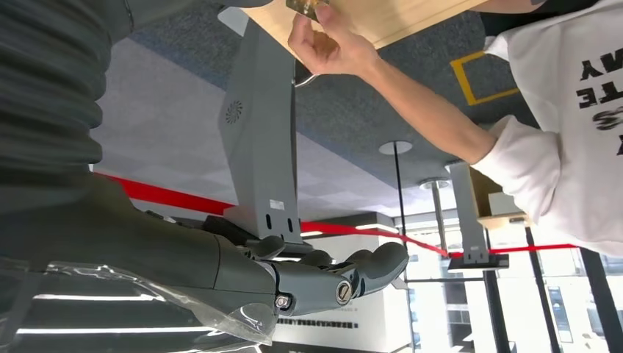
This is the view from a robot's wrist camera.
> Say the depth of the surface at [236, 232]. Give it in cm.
92.9
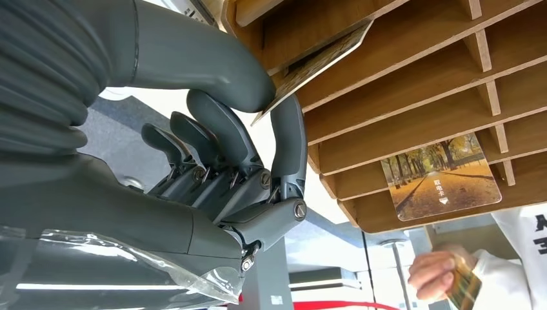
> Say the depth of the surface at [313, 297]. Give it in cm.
526.1
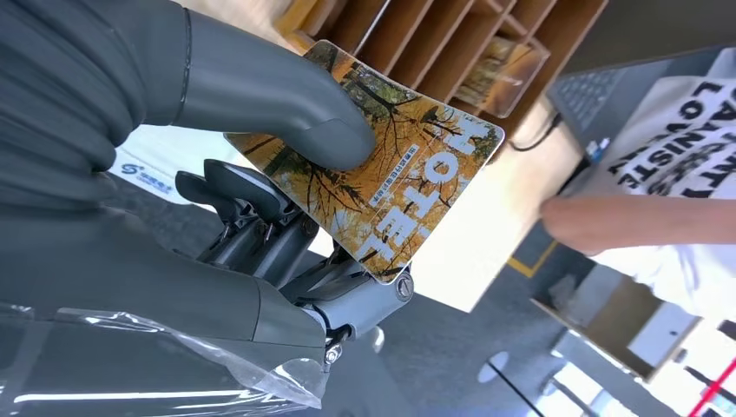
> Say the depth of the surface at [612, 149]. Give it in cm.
63.0
